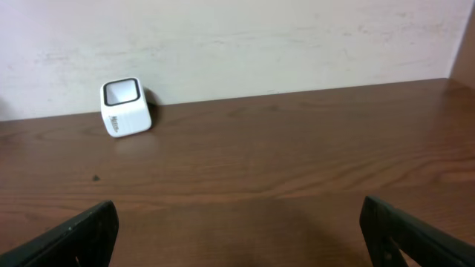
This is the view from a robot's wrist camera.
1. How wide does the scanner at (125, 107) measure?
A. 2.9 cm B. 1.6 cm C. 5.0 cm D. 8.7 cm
D.
